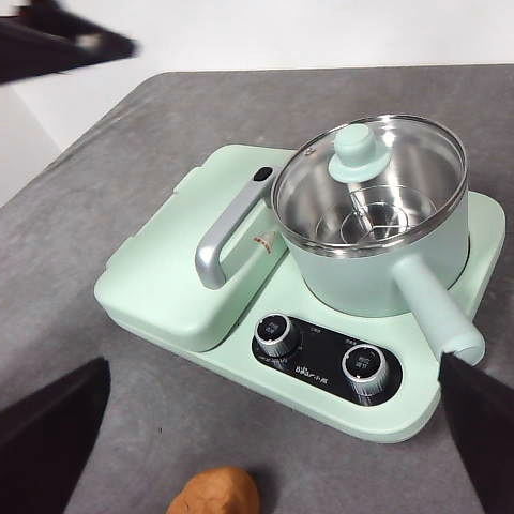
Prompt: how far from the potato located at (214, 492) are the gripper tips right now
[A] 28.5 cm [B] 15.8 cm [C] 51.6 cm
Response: [A] 28.5 cm

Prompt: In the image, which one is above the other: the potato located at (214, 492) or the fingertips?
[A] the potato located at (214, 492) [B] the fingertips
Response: [B] the fingertips

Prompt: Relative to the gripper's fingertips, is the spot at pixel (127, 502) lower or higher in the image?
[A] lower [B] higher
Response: [A] lower

